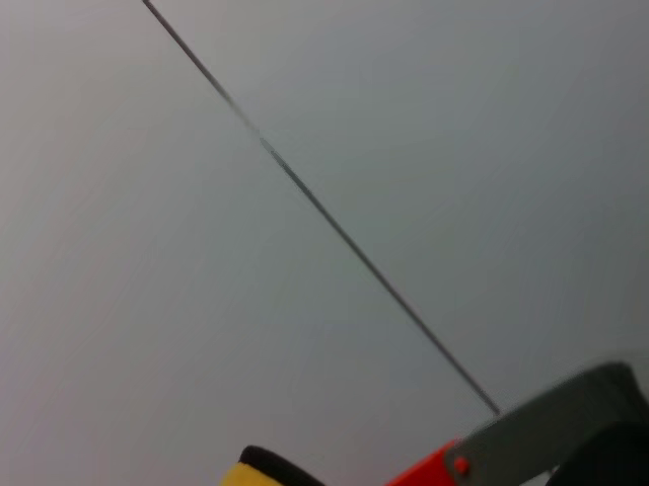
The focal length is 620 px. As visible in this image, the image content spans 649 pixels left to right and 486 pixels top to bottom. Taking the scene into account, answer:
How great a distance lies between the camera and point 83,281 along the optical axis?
17.20 inches

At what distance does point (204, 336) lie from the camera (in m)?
0.434

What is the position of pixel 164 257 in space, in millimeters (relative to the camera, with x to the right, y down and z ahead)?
(-110, 8, 444)

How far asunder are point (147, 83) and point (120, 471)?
0.280 meters

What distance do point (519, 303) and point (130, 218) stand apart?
0.950ft

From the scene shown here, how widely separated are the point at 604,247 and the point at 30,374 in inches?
16.71

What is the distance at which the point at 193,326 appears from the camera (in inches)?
17.13

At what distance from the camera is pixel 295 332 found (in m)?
0.438

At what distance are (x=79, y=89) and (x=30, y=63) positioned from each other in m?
0.042

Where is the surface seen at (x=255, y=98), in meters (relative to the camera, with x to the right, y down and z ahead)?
(-0.048, -0.113, 0.471)

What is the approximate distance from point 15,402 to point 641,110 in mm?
508

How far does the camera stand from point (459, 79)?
0.489 metres

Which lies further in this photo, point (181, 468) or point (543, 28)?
point (543, 28)

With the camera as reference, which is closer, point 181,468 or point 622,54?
point 181,468

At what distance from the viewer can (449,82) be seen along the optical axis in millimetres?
487

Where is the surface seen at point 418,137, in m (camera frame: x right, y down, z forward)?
(0.077, -0.084, 0.473)

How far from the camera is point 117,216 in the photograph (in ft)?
1.471

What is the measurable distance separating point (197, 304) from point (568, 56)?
0.351m

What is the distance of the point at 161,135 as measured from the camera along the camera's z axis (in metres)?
0.464

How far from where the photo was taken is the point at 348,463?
42.1 cm
